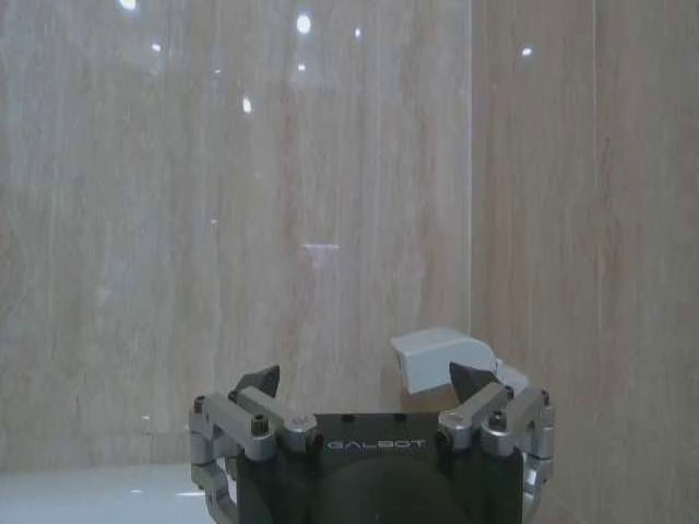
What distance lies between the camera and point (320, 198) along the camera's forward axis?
48.0 cm

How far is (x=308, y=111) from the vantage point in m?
0.492

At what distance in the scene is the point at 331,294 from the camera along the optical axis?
46.8 cm

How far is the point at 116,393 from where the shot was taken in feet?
1.392

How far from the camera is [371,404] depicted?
18.12 inches

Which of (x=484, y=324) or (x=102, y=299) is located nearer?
(x=102, y=299)

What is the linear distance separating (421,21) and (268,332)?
16.02 inches

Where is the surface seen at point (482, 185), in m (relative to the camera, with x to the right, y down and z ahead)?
(0.185, -0.098, 0.510)

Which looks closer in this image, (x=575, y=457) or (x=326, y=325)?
(x=575, y=457)

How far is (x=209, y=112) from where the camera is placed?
0.475 m

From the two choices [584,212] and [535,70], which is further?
[535,70]

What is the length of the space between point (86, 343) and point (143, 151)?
19.2 centimetres

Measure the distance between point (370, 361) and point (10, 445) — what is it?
1.399 feet

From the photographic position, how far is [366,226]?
484 mm

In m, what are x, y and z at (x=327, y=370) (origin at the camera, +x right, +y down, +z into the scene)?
(-0.034, 0.092, 0.456)

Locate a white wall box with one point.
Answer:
(442, 356)

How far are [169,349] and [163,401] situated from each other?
0.047 m

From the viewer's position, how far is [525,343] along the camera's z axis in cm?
43.3
